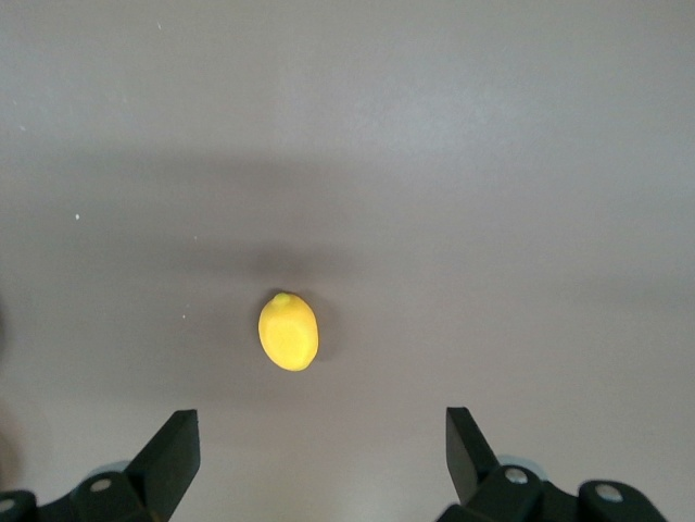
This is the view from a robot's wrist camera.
width of the lemon in scene: 66 millimetres
